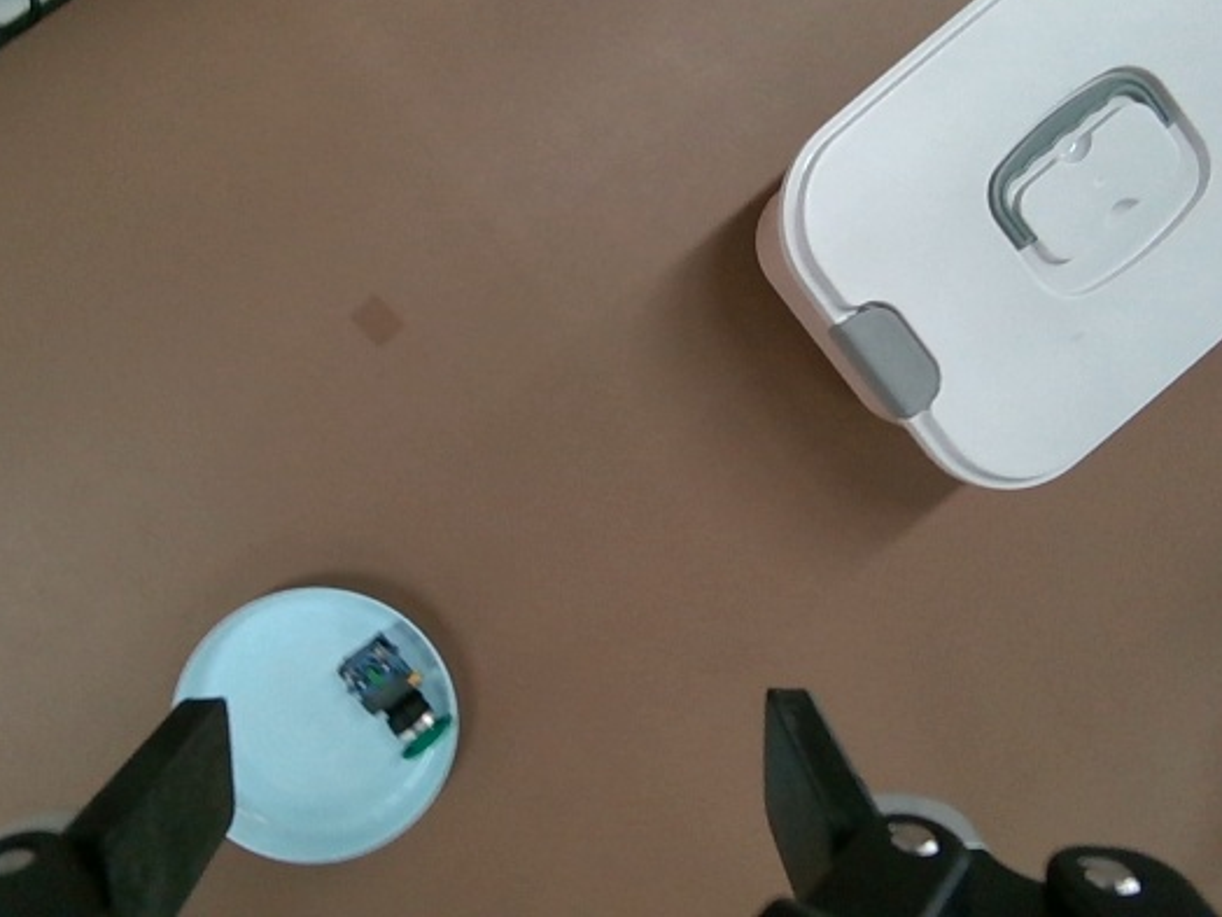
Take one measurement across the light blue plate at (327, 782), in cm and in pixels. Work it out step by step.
True size ≈ 18.4 cm
Edges: (275, 595), (376, 849)
Size in the image = √((376 - 275)² + (849 - 595)²) = 273 px
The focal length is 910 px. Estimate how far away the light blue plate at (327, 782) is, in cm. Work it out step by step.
Distance from the camera = focal length · true size / size in the image = 910 · 18.4 / 273 = 61.3 cm
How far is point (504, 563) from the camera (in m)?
0.622
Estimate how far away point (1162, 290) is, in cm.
49.9
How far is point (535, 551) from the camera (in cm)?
62.4
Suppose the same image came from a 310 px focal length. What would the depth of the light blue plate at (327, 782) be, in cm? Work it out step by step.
Distance from the camera = focal length · true size / size in the image = 310 · 18.4 / 273 = 20.9 cm
